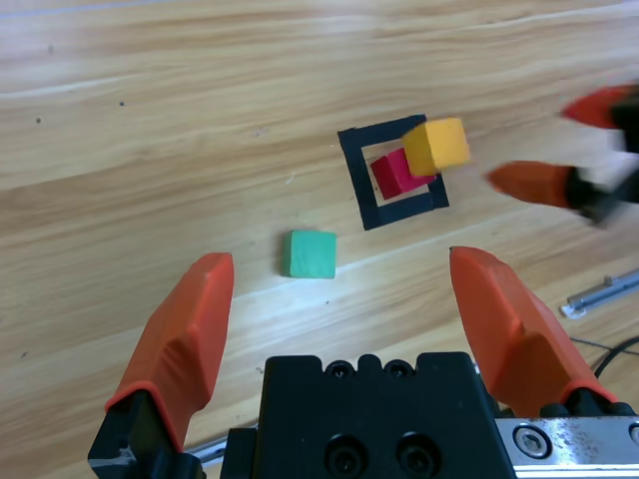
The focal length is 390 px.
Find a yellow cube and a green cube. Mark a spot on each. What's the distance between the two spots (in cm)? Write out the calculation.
Yellow cube: at (435, 145), depth ~ 33.1 cm
Green cube: at (310, 253), depth ~ 33.8 cm
Difference across the image ~ 14.1 cm
Depth difference = 33.8 - 33.1 = 0.7 cm
Total distance = sqrt(difference across the image**2 + depth difference**2) = sqrt(14.1**2 + 0.7**2) = 14.1 cm
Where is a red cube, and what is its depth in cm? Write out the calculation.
Location: (393, 177)
Edge pixels: (394, 150), (410, 189)
Apparent size = sqrt((410 - 394)**2 + (189 - 150)**2) = 42 px
Physical size ~ 3.9 cm
Depth = focal length * physical size / apparent size = 390 * 3.9 / 42 = 36.2 cm
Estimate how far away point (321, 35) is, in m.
0.40
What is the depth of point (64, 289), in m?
0.33
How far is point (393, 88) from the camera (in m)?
0.41
